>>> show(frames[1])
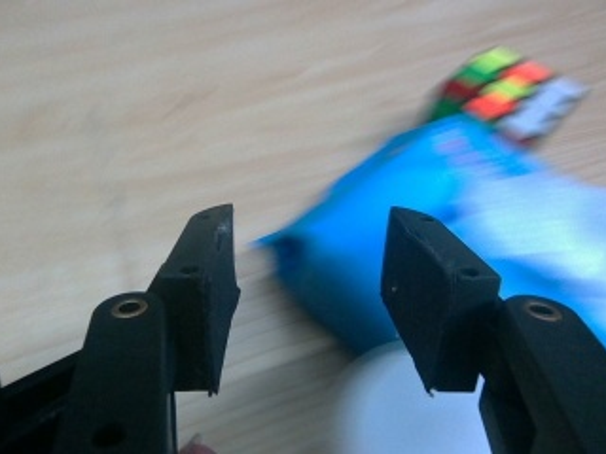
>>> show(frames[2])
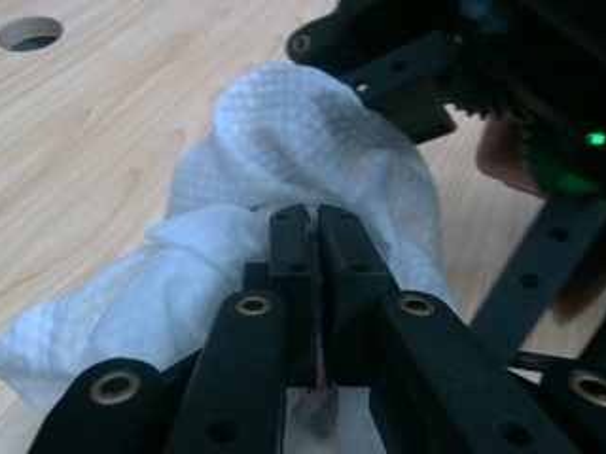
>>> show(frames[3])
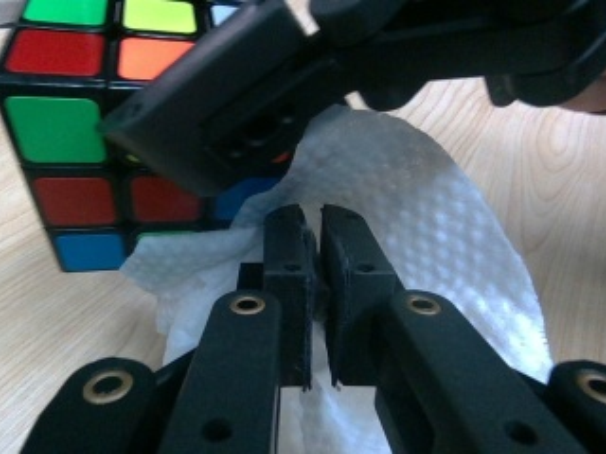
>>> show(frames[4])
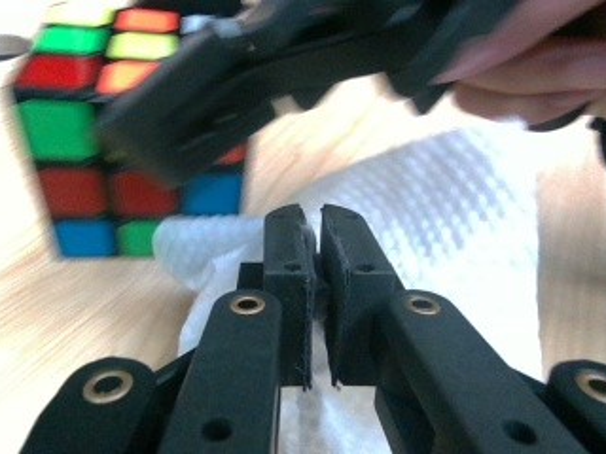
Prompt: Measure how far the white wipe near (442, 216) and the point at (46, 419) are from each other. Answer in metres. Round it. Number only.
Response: 0.09

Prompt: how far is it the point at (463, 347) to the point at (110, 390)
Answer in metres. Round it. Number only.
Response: 0.05

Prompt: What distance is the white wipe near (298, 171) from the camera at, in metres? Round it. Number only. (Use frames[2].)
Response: 0.10

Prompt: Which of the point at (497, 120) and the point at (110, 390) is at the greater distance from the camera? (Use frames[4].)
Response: point at (497, 120)

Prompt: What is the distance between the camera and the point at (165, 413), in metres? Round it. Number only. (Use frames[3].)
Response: 0.06

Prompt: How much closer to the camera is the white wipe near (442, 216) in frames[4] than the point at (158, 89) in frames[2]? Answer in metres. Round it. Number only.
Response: 0.18

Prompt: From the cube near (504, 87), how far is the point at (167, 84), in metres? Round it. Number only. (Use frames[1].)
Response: 0.22

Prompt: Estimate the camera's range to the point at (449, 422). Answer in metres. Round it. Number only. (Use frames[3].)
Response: 0.05

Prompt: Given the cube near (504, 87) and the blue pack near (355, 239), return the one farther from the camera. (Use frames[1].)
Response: cube

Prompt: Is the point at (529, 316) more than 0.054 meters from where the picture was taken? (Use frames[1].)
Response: Yes

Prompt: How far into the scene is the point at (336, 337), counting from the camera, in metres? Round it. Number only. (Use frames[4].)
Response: 0.08

